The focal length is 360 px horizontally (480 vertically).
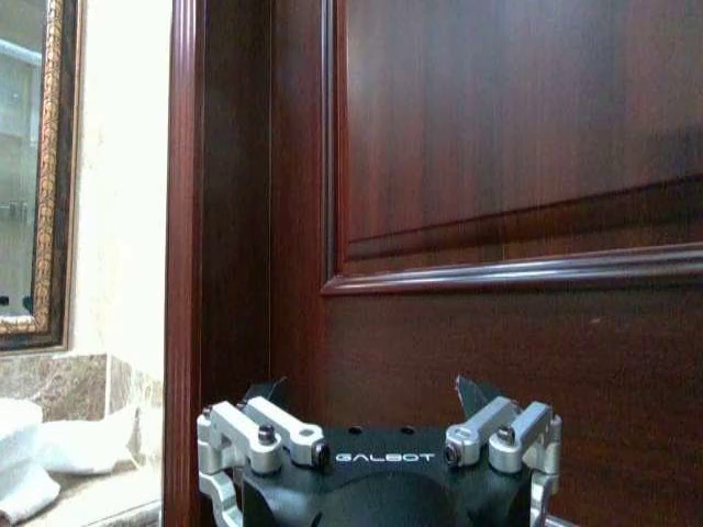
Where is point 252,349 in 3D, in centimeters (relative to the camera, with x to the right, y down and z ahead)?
(-14.6, 8.5, 50.0)

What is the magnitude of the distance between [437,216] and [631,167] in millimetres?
141

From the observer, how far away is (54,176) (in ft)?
2.300

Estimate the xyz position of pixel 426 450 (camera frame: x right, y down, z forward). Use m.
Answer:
(0.025, 0.049, 0.128)

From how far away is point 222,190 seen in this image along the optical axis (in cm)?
48.8

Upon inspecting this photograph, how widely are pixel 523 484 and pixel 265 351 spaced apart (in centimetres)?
43.4

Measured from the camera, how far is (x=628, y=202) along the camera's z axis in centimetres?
22.6

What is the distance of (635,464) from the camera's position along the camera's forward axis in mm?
215

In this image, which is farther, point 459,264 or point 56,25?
point 56,25

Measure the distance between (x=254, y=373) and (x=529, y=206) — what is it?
38.4 cm

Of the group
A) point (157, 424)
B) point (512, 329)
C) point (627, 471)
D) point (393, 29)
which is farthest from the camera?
point (157, 424)

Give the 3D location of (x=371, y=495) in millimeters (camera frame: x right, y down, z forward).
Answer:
(5, 51, 106)

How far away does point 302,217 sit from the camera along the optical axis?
1.549 ft

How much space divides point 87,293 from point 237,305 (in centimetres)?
47.8

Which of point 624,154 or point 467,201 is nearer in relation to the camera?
point 624,154

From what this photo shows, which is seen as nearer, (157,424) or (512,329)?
(512,329)

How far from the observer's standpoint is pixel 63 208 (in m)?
0.713

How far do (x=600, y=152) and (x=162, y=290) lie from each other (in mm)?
557

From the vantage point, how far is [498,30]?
0.293 m

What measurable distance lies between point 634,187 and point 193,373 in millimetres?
468

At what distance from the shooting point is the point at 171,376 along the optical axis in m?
0.470

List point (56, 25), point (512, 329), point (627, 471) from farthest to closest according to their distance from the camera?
point (56, 25) > point (512, 329) > point (627, 471)

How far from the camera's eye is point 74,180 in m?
0.736
